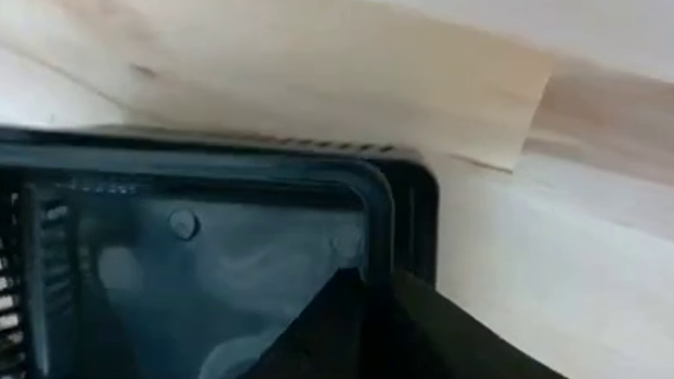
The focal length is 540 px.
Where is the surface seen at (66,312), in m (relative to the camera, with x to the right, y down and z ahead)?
(-0.093, 0.042, 0.182)

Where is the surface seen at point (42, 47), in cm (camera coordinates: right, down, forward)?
(-12.2, -5.9, 22.0)

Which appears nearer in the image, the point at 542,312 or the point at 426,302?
the point at 426,302

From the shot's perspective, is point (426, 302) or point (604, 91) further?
point (604, 91)

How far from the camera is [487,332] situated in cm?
7.6

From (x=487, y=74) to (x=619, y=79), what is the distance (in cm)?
3.6

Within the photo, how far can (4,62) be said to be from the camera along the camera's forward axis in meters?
0.23

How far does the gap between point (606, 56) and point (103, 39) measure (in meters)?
0.18

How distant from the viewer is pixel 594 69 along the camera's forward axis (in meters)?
0.16

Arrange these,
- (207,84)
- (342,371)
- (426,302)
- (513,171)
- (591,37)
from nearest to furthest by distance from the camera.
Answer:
(342,371), (426,302), (591,37), (513,171), (207,84)

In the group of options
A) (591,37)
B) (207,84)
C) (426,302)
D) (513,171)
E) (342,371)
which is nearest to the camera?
(342,371)

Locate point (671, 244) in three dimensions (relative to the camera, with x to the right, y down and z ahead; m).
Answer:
(0.102, 0.017, 0.168)

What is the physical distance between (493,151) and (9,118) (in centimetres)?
21.0

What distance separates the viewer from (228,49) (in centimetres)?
19.3

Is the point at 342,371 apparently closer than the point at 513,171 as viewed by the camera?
Yes

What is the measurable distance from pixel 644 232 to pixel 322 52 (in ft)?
0.38

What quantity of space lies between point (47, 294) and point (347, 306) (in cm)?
13.8

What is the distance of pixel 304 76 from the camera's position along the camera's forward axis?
18.7cm

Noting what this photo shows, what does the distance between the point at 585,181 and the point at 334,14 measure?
0.10m

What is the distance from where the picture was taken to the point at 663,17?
5.83 inches

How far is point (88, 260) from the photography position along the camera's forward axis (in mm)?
179

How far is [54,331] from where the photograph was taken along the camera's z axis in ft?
0.60

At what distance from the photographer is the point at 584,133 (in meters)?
0.17
